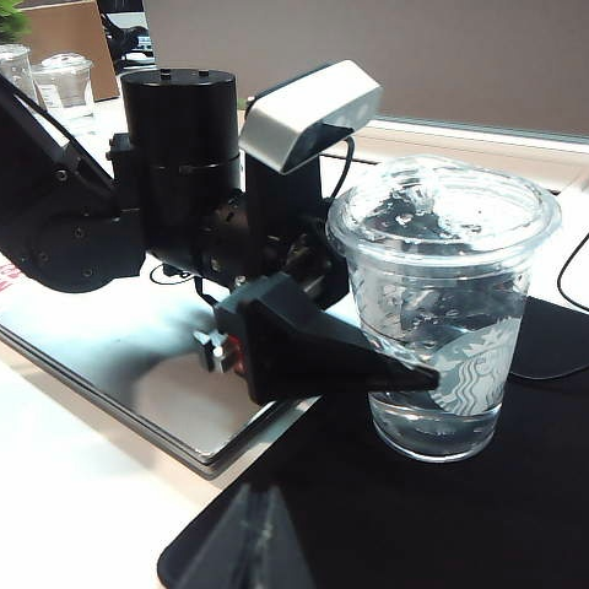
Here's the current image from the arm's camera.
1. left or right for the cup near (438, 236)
right
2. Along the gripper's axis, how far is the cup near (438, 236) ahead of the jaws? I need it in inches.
5.0
